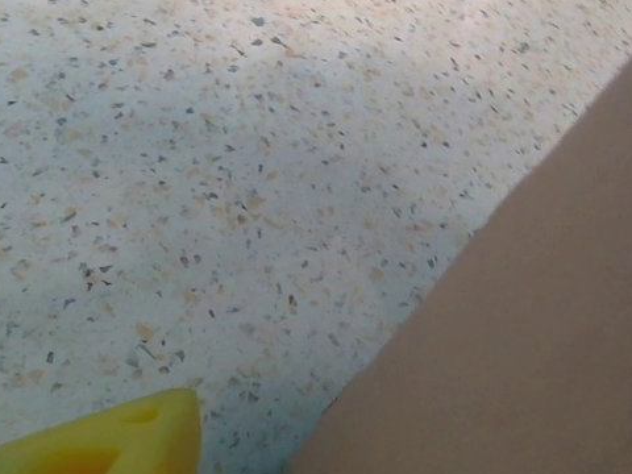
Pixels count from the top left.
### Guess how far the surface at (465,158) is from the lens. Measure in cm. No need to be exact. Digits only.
17

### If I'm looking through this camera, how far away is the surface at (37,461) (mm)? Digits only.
63

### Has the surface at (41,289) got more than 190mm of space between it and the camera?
no

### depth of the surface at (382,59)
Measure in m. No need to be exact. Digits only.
0.18

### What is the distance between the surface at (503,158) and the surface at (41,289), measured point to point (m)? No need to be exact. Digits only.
0.15

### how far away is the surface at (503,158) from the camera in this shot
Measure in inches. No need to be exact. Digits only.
7

